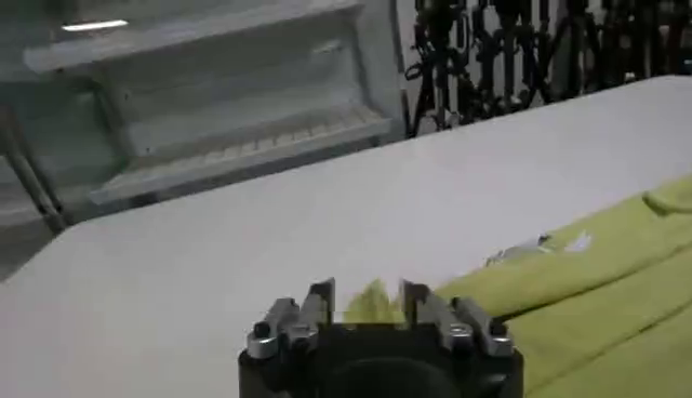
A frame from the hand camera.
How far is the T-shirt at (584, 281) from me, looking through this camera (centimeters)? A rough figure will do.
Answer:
27 cm
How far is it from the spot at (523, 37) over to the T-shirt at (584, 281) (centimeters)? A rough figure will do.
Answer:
126 cm
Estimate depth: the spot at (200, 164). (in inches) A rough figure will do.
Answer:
42 in
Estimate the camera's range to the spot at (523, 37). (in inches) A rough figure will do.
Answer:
49 in
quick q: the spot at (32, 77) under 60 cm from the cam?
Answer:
Nope
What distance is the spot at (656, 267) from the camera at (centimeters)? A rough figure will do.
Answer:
27 cm
